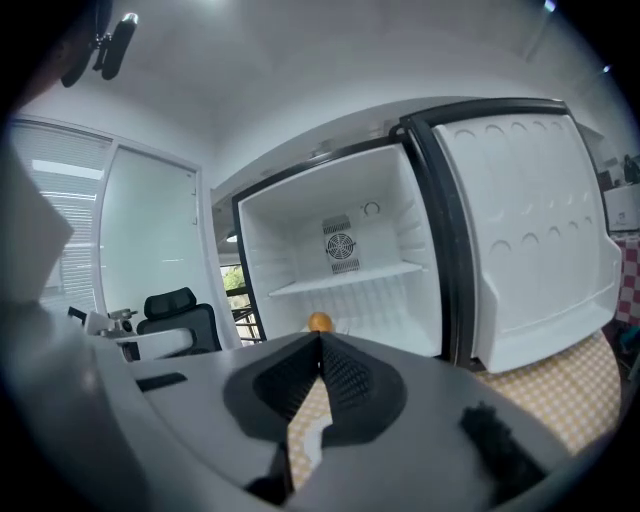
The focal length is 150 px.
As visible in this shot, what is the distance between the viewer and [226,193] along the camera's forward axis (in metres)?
1.61

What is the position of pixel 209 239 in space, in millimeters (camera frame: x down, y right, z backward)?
(-152, -1124, -1320)

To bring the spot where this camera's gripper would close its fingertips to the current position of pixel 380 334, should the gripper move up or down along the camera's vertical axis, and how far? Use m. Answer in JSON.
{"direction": "down", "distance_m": 0.159}

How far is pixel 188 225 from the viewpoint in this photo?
1.16 meters

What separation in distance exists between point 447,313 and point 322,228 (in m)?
0.40

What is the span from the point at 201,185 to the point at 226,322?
146.2 cm

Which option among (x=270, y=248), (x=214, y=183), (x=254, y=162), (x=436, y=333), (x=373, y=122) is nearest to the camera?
(x=436, y=333)

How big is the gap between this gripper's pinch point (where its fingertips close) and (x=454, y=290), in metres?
0.22

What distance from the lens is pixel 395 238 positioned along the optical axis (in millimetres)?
422

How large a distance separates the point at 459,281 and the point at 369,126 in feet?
5.12

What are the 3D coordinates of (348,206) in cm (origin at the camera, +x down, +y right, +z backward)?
(-15.2, 8.7, -46.0)

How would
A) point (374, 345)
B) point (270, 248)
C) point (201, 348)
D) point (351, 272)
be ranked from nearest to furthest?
point (374, 345), point (270, 248), point (351, 272), point (201, 348)

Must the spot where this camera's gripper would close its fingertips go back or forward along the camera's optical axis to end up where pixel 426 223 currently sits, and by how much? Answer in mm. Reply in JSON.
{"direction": "forward", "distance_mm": 117}

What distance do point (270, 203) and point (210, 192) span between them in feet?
5.38

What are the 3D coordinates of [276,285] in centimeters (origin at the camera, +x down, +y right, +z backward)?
(8.5, -12.1, -39.9)

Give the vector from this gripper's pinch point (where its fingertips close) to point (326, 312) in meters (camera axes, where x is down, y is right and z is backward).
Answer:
(0.147, 0.026, -0.394)

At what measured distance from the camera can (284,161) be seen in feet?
4.54

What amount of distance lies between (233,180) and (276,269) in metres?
1.58

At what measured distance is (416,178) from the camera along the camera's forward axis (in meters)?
0.22

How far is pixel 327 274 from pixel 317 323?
163 millimetres

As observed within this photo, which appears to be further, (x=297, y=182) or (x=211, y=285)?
(x=211, y=285)

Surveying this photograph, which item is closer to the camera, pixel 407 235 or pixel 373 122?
pixel 407 235

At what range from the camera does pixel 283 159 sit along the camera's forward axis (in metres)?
1.35

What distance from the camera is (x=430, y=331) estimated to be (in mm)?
256

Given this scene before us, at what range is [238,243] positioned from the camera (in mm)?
335

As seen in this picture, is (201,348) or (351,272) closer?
(351,272)

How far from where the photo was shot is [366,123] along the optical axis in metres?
1.08
